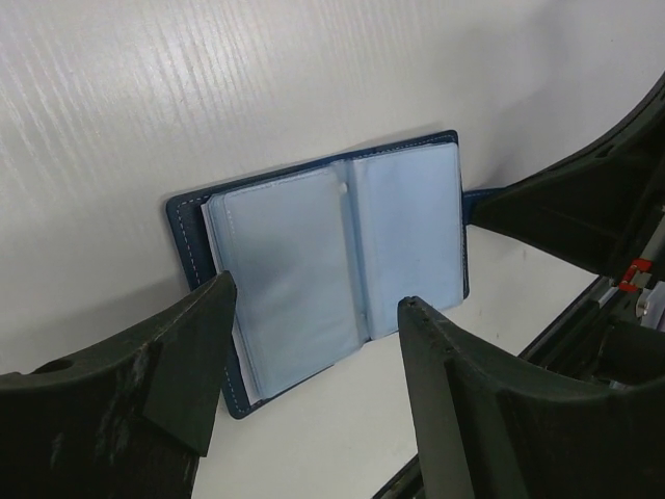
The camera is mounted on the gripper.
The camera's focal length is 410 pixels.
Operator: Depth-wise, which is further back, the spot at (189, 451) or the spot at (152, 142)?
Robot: The spot at (152, 142)
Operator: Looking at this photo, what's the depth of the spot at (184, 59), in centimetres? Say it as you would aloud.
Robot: Fifteen centimetres
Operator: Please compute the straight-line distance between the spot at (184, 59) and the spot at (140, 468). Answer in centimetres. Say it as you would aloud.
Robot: Thirteen centimetres
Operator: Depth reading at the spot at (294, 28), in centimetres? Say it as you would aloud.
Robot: Seventeen centimetres
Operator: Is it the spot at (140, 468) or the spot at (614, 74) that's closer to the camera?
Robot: The spot at (140, 468)
